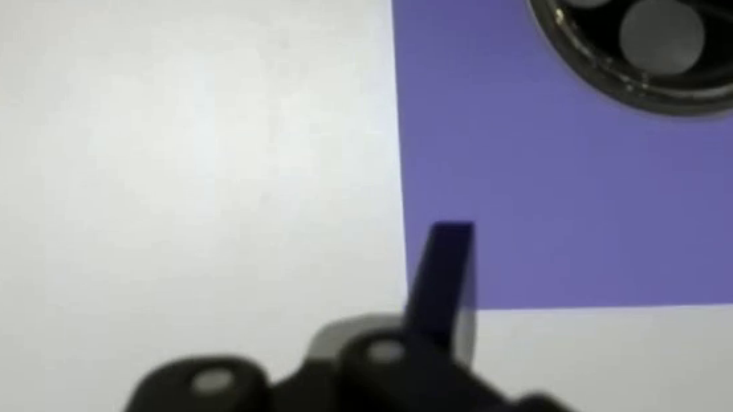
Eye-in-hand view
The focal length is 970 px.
Camera distance of the spot at pixel <108, 162> in cm? Tell me briefly. Answer: The camera is 36.1 centimeters from the spot at pixel <108, 162>.
Checking: how far is the spot at pixel <195, 268> from my camera right now in cm? Tell me briefly. Answer: Roughly 37.1 centimeters from the viewpoint.
Camera distance of the spot at pixel <195, 196> in cm? Tell me briefly. Answer: Roughly 36.1 centimeters.
